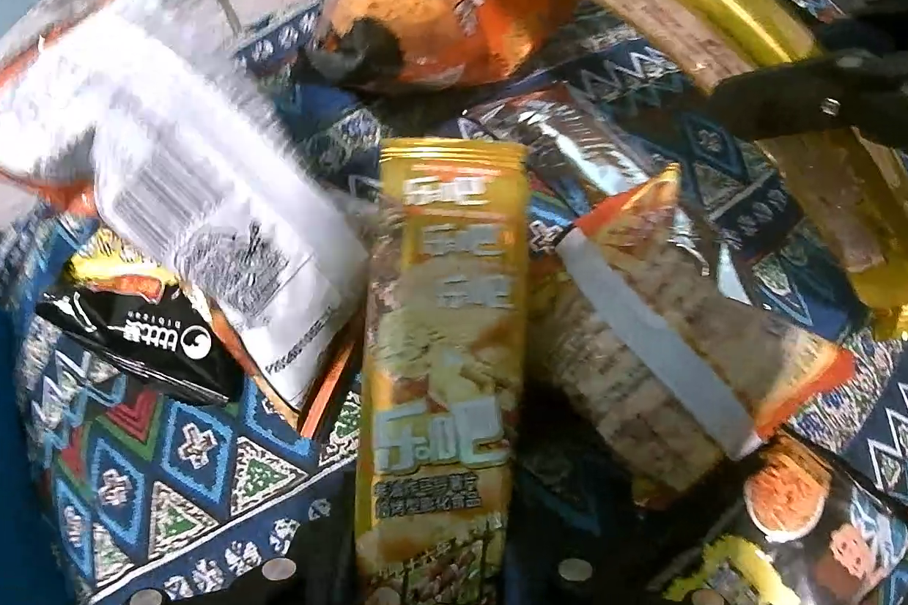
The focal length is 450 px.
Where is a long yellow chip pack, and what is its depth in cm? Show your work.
Position in the image: (441, 387)
Endpoints: (356, 480), (510, 491)
Span in the image = √((510 - 356)² + (491 - 480)²) = 154 px
Real span ≈ 3.2 cm
Depth = focal length × real span / span in the image = 450 × 3.2 / 154 = 9.4 cm
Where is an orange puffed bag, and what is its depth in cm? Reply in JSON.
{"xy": [441, 22], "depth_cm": 12.7}
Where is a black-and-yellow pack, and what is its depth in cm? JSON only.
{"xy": [147, 335], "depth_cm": 12.5}
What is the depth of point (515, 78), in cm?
16.6
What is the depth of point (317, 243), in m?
0.11
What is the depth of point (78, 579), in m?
0.12
